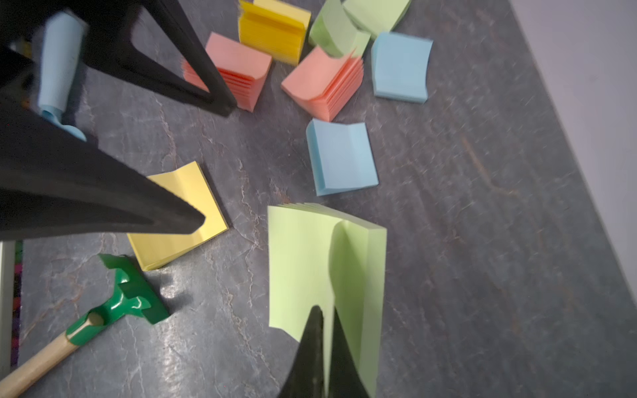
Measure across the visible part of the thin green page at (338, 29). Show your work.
Physical span ≈ 7.7 cm
Edges: (317, 18), (366, 45)
Span in pixels = √((366 - 317)² + (45 - 18)²) = 56 px
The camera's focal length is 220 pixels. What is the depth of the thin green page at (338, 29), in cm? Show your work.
Distance = focal length × physical span / span in pixels = 220 × 7.7 / 56 = 30.2 cm
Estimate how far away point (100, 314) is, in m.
0.201
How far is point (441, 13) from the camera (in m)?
0.367
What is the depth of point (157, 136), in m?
0.249
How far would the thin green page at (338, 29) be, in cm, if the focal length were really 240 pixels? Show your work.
Distance = focal length × physical span / span in pixels = 240 × 7.7 / 56 = 33.0 cm
